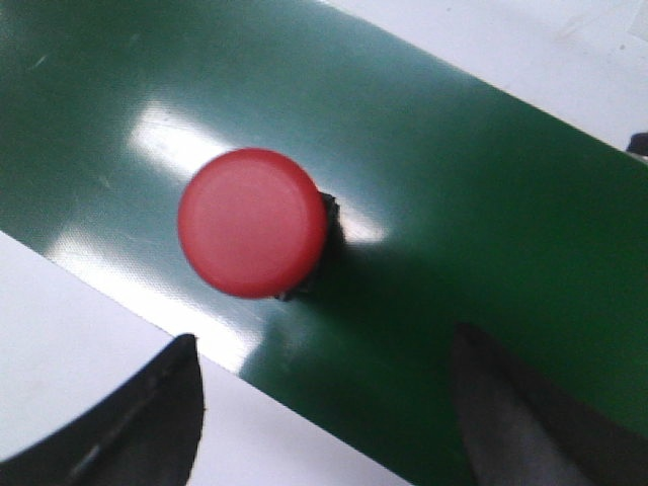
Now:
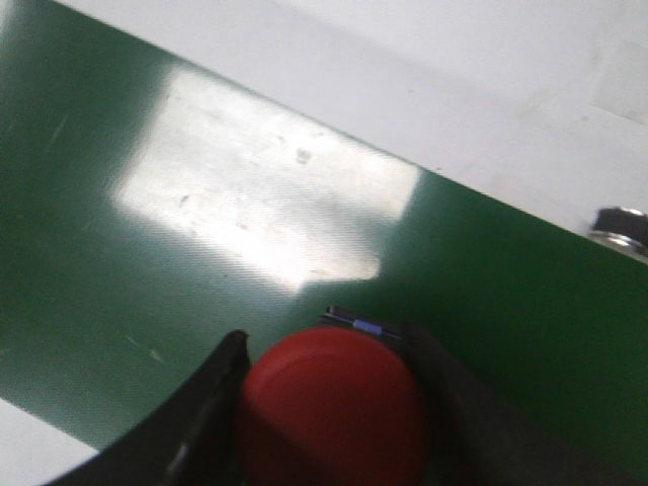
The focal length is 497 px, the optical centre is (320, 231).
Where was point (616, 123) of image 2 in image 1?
out of view
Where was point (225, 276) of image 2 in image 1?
hidden
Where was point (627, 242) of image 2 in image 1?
out of view
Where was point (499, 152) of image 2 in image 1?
[534, 76]
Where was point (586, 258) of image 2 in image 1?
[615, 168]
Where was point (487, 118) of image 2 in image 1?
[525, 41]
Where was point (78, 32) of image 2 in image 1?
out of view
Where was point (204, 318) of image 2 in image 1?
hidden
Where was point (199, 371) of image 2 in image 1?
on the gripper
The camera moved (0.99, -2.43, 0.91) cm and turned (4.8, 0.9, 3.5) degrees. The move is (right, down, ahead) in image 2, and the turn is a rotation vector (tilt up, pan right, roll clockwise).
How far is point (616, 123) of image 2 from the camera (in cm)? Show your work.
Match in image 1: out of view, so can't triangulate
Estimated depth ≈ 26.4 cm
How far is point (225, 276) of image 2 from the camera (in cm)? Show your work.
Match in image 1: hidden, so can't triangulate
Estimated depth ≈ 19.3 cm
